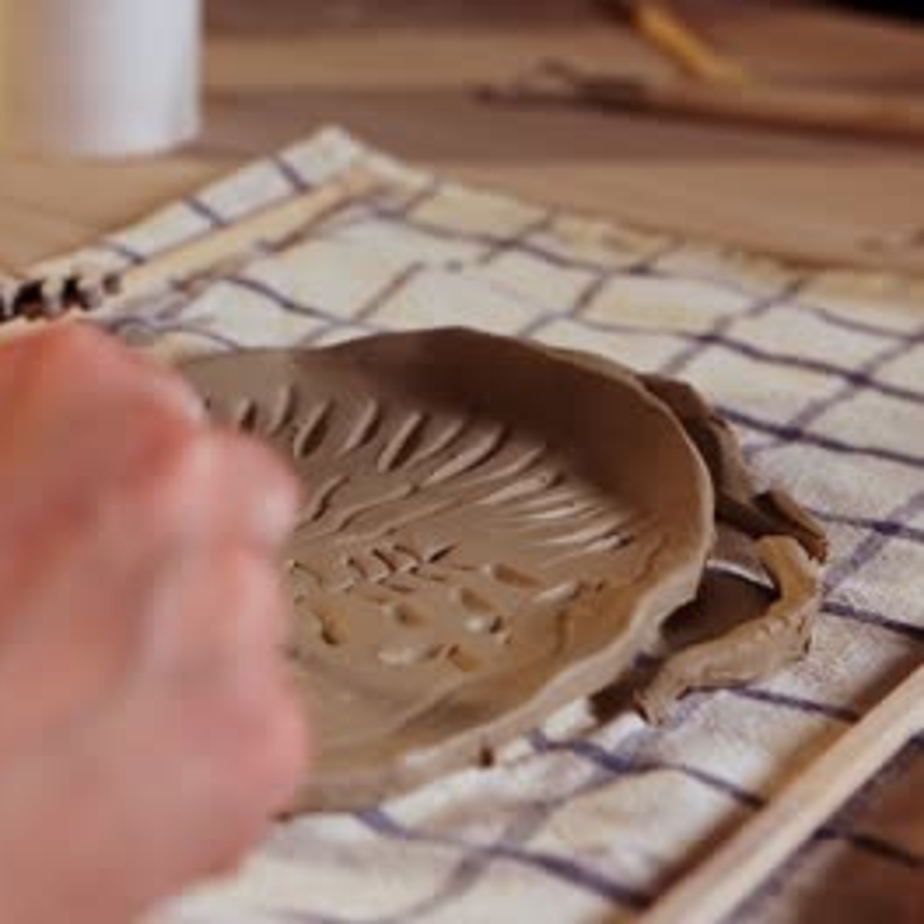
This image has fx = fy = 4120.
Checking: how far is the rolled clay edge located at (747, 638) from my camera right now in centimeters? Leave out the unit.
108.2

